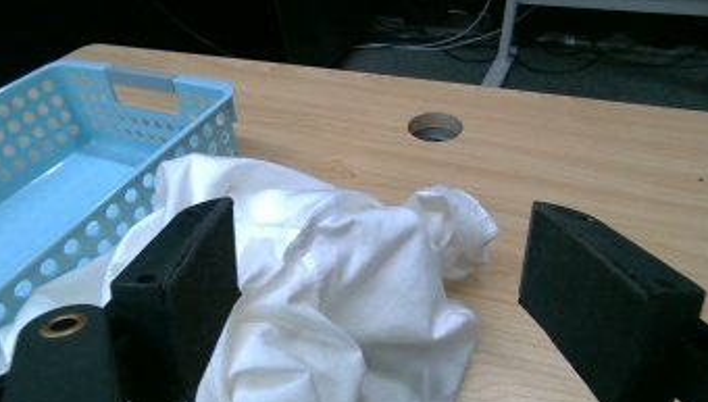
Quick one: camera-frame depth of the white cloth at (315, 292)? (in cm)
Depth: 18.8 centimeters.
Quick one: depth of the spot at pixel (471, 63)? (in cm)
Depth: 183.3 centimeters.
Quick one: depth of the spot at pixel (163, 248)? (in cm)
Depth: 7.5 centimeters.
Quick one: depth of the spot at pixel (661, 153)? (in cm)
Depth: 37.6 centimeters.
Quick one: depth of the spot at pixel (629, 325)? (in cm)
Depth: 6.9 centimeters.
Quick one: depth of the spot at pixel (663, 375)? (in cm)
Depth: 7.0 centimeters.
